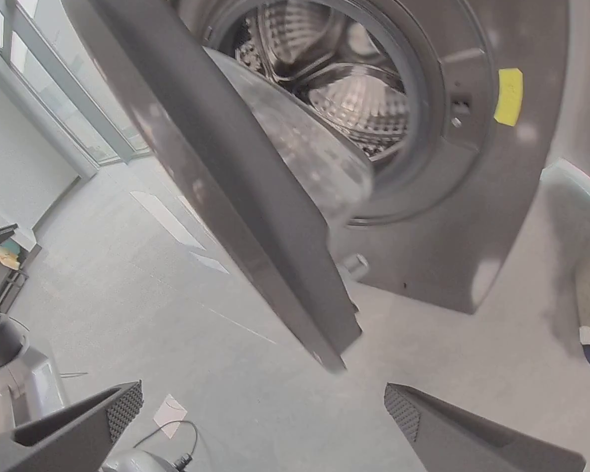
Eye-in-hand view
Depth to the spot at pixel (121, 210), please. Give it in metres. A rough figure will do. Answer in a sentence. The camera is separated from the spot at pixel (121, 210) by 1.56 metres.
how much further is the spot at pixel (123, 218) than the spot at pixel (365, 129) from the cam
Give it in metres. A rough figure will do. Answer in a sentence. The extra depth of the spot at pixel (123, 218) over the spot at pixel (365, 129) is 0.86 metres.
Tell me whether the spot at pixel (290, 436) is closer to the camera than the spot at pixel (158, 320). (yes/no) Yes.
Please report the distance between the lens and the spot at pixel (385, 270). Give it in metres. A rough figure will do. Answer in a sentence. Judging by eye, the spot at pixel (385, 270) is 0.54 metres from the camera.
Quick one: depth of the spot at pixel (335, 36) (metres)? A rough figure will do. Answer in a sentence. The distance between the camera and the spot at pixel (335, 36) comes out to 0.48 metres.
